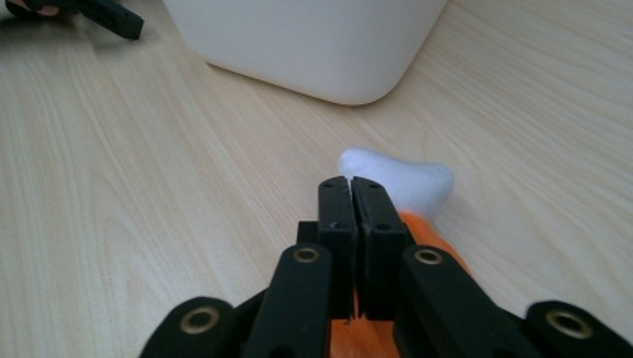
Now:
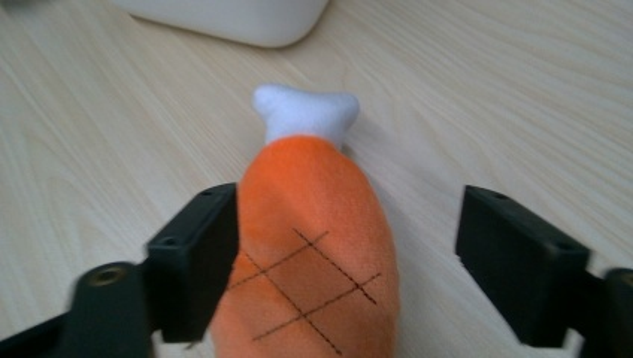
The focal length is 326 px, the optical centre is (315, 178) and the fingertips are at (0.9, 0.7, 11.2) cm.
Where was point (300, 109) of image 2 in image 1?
[395, 180]
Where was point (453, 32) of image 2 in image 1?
[545, 104]
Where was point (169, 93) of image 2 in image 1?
[237, 142]
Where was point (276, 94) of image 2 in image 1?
[368, 160]
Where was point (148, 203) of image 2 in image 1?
[203, 260]
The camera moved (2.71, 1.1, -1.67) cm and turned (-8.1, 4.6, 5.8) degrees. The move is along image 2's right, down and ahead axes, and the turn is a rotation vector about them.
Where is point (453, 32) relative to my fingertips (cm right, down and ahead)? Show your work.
In image 1: (545, 104)
Lens distortion: small
Without the rotation = (545, 104) rotated by (8.1, -4.6, -5.8) degrees = (507, 37)
Disparity in x = 507 - 453 = 54 px
Pixels from centre = 507 - 315 = 192 px
Depth = (focal length * move right - pixels from centre * move ahead) / disparity = (326 * 2.71 - 192 * (-1.67)) / 54 = (883.46 - (-320.64)) / 54 = 1204.1 / 54 = 22.3 cm
Right of the camera: about 9.4 cm
Down from the camera: about -10.1 cm
Offset = (right, down, depth) - fingertips = (9.4, -10.1, 22.3) - (0.9, 0.7, 11.2) = (8.5, -10.8, 11.1) cm
Between the fingers? no
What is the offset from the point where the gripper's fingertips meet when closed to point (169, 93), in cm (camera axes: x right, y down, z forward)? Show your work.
In image 1: (237, 142)
Lens distortion: small
Without the rotation = (237, 142) rotated by (8.1, -4.6, -5.8) degrees = (201, 103)
Disparity in x = 201 - 169 = 32 px
Pixels from centre = 201 - 315 = -114 px
Depth = (focal length * move right - pixels from centre * move ahead) / disparity = (326 * 2.71 - (-114) * (-1.67)) / 32 = (883.46 - 190.38) / 32 = 693.08 / 32 = 21.7 cm
Right of the camera = (x - centre x) * depth / focal length = (169 - 315) * 21.7 / 326 = -9.7 cm
Down from the camera = (y - centre y) * depth / focal length = (93 - 178) * 21.7 / 326 = -5.7 cm
Offset = (right, down, depth) - fingertips = (-9.7, -5.7, 21.7) - (0.9, 0.7, 11.2) = (-10.6, -6.4, 10.5) cm
Between the fingers? no
